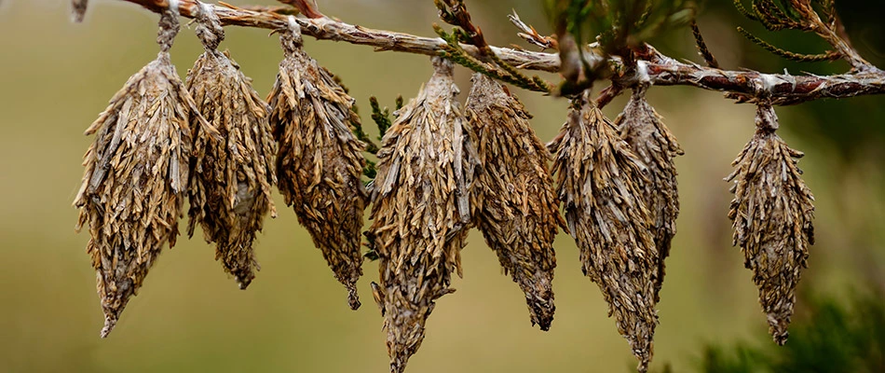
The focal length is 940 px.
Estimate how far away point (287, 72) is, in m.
0.135
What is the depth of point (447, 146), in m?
0.132
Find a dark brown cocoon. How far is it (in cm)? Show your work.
Pixel: (319, 160)
Endpoints: (291, 32), (355, 309)
Size in the image = √((355 − 291)² + (309 − 32)²) = 284 px
Real size ≈ 4.1 cm
Distance from the camera = focal length × real size / size in the image = 940 × 4.1 / 284 = 13.6 cm
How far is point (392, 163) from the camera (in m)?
0.135
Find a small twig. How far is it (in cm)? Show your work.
Pixel: (788, 53)
Endpoints: (738, 31), (841, 57)
Size in the image = √((841 − 738)² + (57 − 31)²) = 106 px
Real size ≈ 1.9 cm
Distance from the camera = focal length × real size / size in the image = 940 × 1.9 / 106 = 16.8 cm
